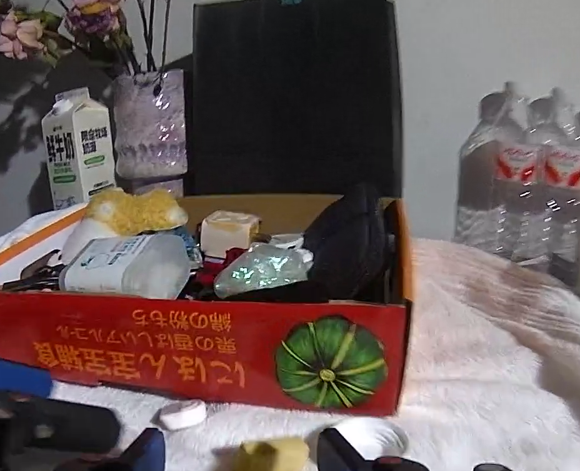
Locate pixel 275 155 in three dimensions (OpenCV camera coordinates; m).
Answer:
(-0.015, -0.094, 0.539)

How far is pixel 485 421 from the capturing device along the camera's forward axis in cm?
22.1

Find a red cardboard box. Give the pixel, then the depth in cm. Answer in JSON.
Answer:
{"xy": [179, 360], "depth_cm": 24.3}

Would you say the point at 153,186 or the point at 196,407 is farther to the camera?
the point at 153,186

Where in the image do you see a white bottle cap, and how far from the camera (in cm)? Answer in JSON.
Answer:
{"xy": [394, 435], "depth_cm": 21.0}

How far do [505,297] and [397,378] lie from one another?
164 mm

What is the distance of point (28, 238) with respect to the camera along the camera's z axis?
0.374m

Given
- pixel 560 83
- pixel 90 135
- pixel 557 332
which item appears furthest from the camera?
pixel 90 135

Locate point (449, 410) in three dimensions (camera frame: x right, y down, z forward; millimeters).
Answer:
(89, 91, 230)

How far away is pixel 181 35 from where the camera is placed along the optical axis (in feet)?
2.101

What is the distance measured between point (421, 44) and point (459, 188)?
0.191 metres

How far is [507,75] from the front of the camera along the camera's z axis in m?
0.513

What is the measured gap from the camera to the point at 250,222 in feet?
1.300

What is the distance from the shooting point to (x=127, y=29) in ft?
1.885

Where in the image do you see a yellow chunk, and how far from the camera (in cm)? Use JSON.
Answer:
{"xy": [269, 463], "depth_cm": 18.2}

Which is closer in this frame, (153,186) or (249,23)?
(249,23)

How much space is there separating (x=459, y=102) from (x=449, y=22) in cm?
10.5

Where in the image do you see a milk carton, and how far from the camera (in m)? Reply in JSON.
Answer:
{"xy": [79, 157], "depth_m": 0.568}

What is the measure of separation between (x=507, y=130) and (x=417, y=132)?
0.381 ft

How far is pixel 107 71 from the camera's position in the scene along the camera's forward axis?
1.912 feet

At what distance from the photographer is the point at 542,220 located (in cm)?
52.9

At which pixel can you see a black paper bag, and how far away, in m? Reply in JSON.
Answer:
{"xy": [297, 91], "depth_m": 0.514}
